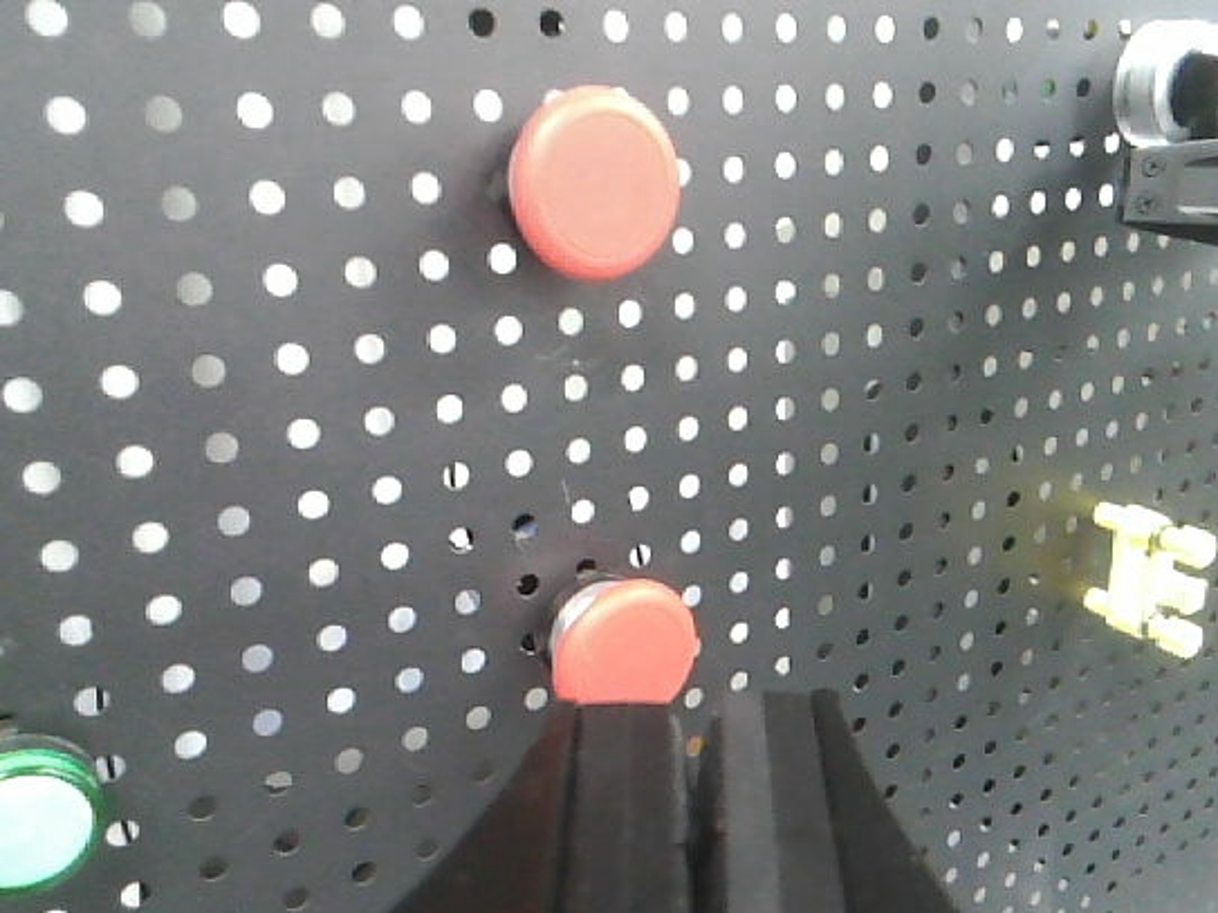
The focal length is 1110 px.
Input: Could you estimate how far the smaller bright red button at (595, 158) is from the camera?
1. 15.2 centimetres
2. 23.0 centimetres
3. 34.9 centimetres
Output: 2.
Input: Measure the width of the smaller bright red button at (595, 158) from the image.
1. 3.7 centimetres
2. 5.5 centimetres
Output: 1.
